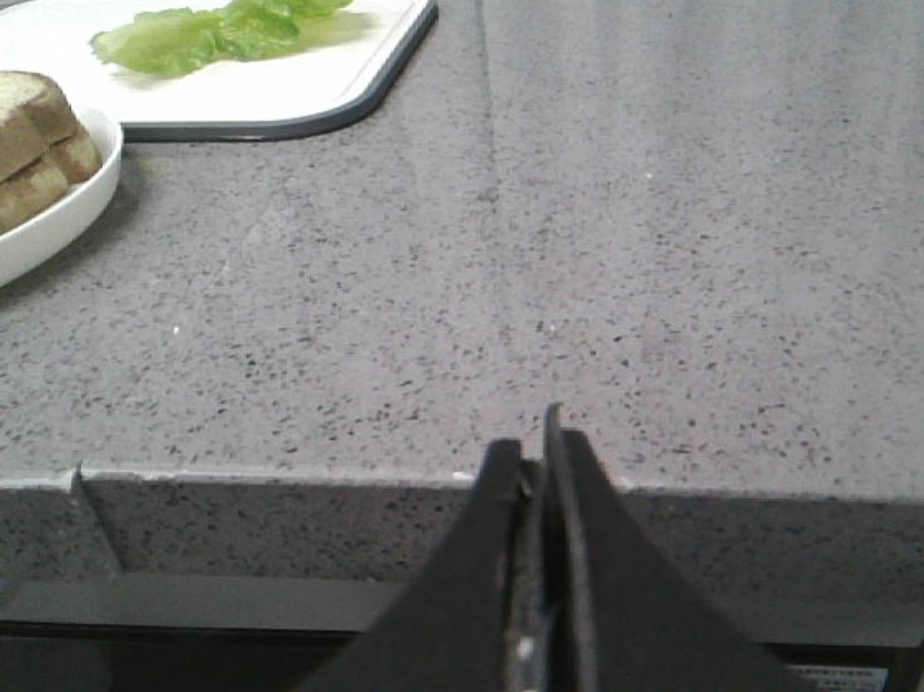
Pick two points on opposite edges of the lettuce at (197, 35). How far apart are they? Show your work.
Physical size ≈ 13.8 cm
Edge pixels: (96, 56), (346, 6)
Size in pixels = sqrt((346 - 96)^2 + (56 - 6)^2) = 255 px
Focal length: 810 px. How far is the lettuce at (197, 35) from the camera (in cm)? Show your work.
Depth = focal length * physical size / size in pixels = 810 * 13.8 / 255 = 43.8 cm
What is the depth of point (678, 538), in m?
0.196
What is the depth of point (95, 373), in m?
0.237
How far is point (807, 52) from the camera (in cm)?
44.8
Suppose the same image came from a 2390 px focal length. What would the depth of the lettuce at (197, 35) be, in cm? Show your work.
Depth = focal length * physical size / size in pixels = 2390 * 13.8 / 255 = 129.3 cm
